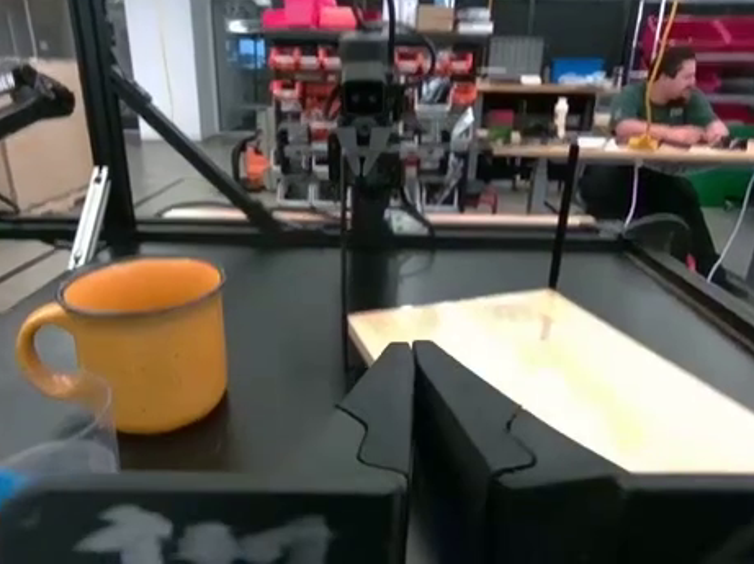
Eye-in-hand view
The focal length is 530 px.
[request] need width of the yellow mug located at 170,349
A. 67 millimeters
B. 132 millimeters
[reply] B
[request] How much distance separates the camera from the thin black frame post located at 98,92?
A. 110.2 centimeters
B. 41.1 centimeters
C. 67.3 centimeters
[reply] C
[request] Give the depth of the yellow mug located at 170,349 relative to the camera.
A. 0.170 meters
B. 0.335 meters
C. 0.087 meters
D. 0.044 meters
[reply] B
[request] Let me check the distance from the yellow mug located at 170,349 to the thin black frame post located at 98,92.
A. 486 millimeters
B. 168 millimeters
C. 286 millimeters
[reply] A
